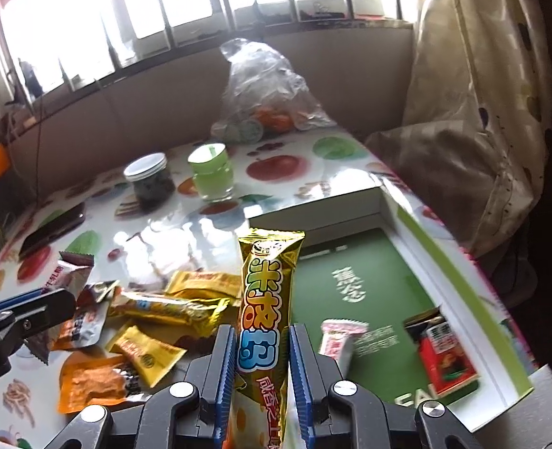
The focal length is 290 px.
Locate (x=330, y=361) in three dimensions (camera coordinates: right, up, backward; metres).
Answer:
(0.019, -0.046, -0.092)

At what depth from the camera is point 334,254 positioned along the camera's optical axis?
0.900 feet

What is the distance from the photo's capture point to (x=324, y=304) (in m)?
0.23

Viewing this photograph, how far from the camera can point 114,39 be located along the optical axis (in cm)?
51.0

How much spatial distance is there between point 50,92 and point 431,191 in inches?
36.82

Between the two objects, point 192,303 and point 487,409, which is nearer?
point 487,409

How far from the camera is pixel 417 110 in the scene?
0.62 meters

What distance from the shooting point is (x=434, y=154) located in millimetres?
543

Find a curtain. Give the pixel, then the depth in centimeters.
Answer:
[483,99], 42.4 centimeters

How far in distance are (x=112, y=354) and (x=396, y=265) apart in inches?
10.80

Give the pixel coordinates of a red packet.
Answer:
(444, 357)

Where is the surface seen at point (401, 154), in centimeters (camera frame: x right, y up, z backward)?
(28.1, 16.3, -60.4)

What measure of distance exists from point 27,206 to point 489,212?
1116 millimetres

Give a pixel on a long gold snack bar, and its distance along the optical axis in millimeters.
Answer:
(265,327), 113 millimeters

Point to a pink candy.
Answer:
(338, 339)

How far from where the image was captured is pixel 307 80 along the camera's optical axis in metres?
0.62

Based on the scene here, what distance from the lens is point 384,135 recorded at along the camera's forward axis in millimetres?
654

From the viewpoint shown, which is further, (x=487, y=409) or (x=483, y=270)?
(x=483, y=270)

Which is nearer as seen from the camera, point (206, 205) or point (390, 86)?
point (206, 205)

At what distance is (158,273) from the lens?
0.30 metres

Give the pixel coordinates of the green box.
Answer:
(463,266)

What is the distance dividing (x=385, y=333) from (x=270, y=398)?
13.4 centimetres
